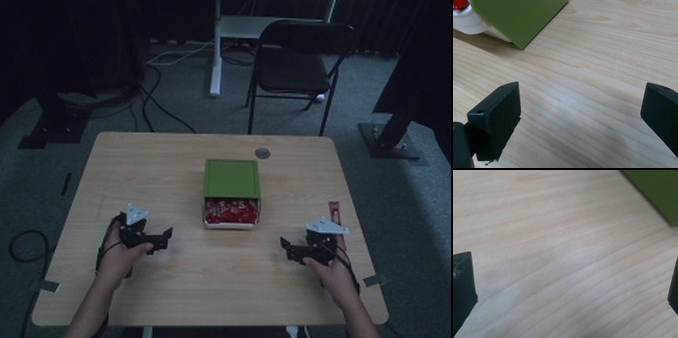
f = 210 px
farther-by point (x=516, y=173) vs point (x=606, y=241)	3.1 centimeters
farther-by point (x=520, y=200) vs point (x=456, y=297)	10.3 centimeters
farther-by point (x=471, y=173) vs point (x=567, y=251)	3.2 centimeters
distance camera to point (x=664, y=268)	15.8 centimeters
